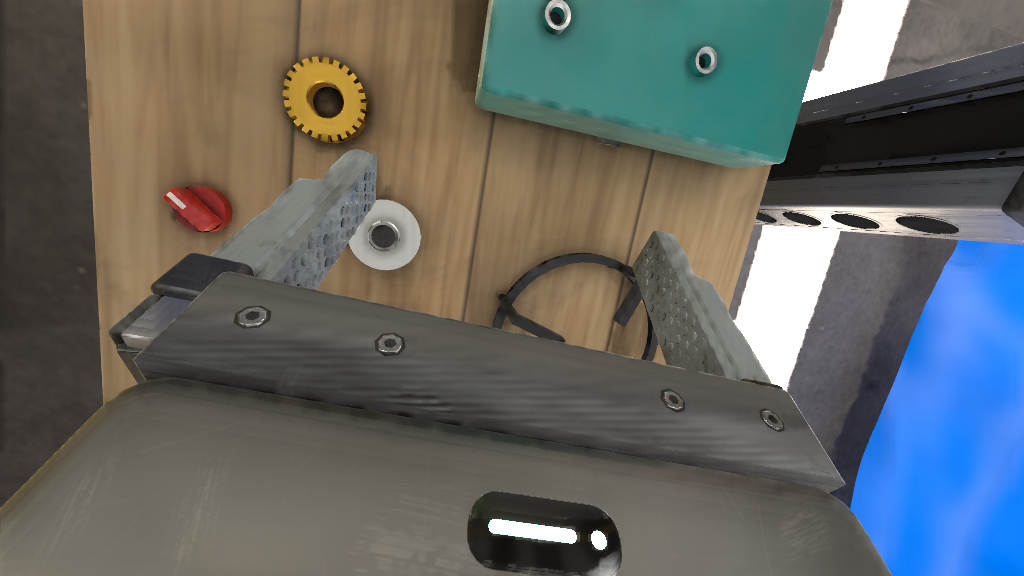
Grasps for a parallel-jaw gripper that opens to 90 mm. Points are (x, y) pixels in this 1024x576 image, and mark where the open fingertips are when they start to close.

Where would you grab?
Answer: [[179, 171], [238, 237]]

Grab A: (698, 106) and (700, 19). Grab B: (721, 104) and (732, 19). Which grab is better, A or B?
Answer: A

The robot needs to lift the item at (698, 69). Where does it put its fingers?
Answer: [[692, 36], [707, 91]]

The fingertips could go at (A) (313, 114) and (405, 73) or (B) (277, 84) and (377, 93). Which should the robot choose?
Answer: B

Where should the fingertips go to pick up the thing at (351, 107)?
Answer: [[297, 141], [362, 64]]

